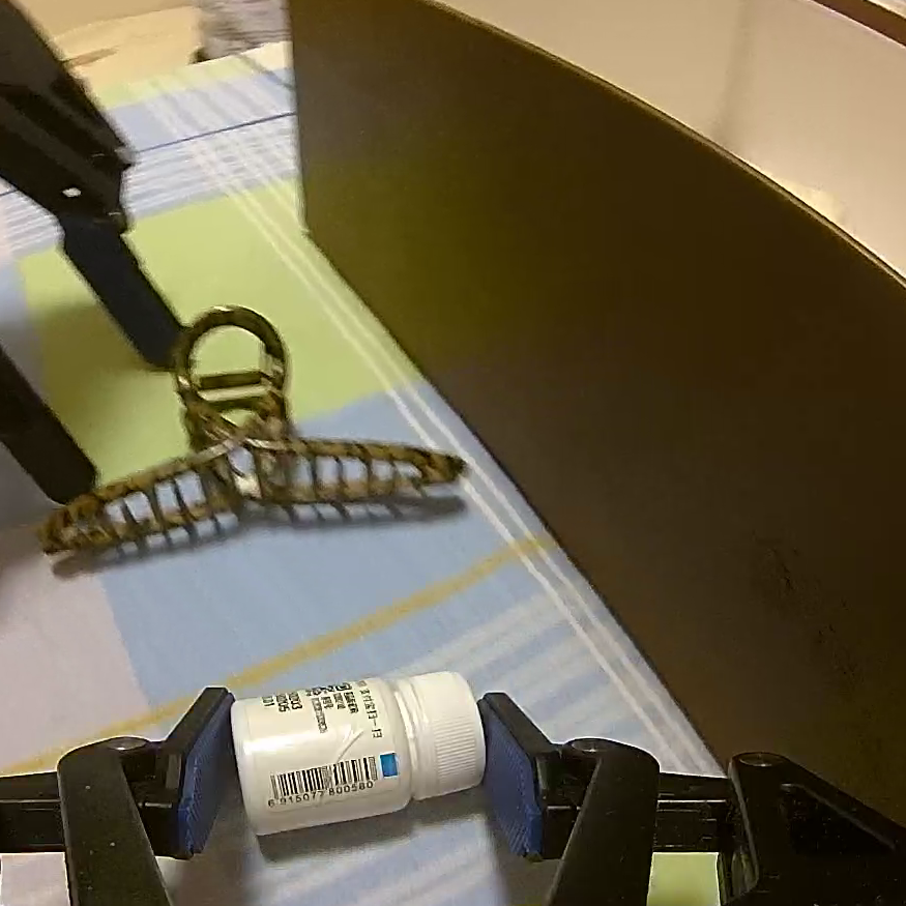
Width of the small white bottle please. Round it.
Answer: approx. 2 centimetres
How long is the small white bottle please? Round it.
Answer: approx. 4 centimetres
